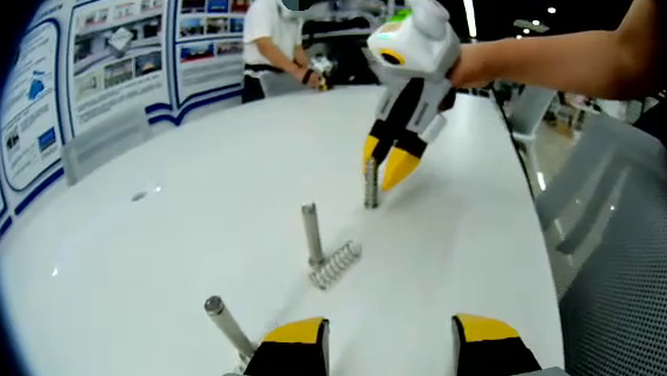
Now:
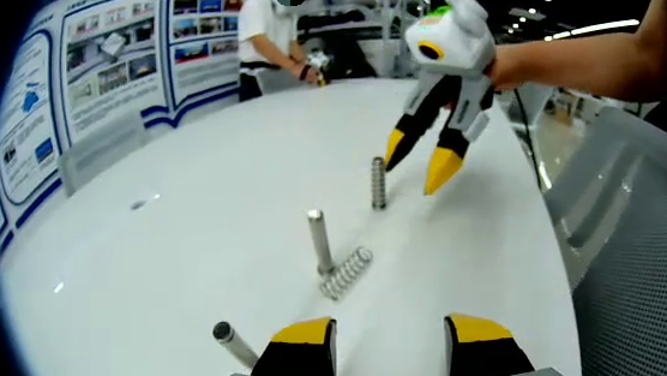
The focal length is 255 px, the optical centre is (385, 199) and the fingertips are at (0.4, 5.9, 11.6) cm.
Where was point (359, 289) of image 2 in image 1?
[348, 280]
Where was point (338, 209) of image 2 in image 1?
[332, 206]
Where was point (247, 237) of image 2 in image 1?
[243, 229]
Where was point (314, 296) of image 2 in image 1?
[304, 285]
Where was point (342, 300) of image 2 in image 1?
[330, 290]
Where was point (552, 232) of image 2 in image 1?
[540, 234]
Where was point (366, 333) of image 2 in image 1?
[357, 329]
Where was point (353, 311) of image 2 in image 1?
[343, 304]
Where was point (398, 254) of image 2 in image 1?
[388, 250]
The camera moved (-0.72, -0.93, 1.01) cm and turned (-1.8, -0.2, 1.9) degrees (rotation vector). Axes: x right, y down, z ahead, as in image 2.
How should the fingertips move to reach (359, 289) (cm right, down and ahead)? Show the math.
Same point in image 1: (348, 280)
Lens distortion: small
With the camera's turn undone = (348, 280) rotated by (1.8, 0.2, -1.9) degrees = (352, 272)
Parallax in y = 272 - 289 = -17 px
Pixels from centre = 272 - 199 = 73 px
Depth = (focal length · move down - pixels from centre · move ahead) / parallax = (255 · (-0.93) - 73 · 1.01) / (-17) = (-237.15 - 73.73) / (-17) = -310.88 / (-17) = 18.3 cm
Right of the camera ≈ -2.0 cm
Down from the camera ≈ 6.8 cm
Offset = (right, down, depth) - fingertips = (-2.0, 6.8, 18.3) - (0.4, 5.9, 11.6) = (-2.4, 0.9, 6.7) cm
Between the fingers? no
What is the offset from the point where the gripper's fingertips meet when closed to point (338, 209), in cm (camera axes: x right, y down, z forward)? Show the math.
Same point in image 1: (332, 206)
Lens distortion: small
With the camera's turn undone = (332, 206) rotated by (1.8, 0.2, -1.9) degrees = (333, 200)
Parallax in y = 200 - 209 = -9 px, too small to triangulate
Depth ≈ 28.1 cm
Right of the camera = (x - centre x) · depth / focal length = (338 - 385) · 28.1 / 255 = -5.2 cm
Down from the camera = (y - centre y) · depth / focal length = (209 - 199) · 28.1 / 255 = 1.1 cm
Offset = (right, down, depth) - fingertips = (-5.2, 1.1, 28.1) - (0.4, 5.9, 11.6) = (-5.6, -4.8, 16.5) cm
Between the fingers? no
